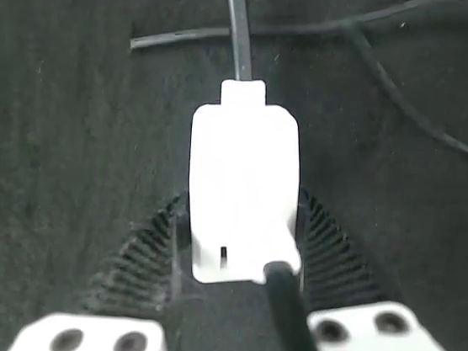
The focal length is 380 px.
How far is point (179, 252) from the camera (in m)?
0.100
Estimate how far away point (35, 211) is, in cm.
14.7
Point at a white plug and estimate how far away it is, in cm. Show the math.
Location: (236, 124)
Opposite edges: (190, 182), (298, 180)
Span in the image = sqrt((298 - 190)^2 + (182 - 180)^2) = 108 px
Physical span: about 3.1 cm
Depth = focal length * physical span / span in the image = 380 * 3.1 / 108 = 10.9 cm
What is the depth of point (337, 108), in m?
0.142
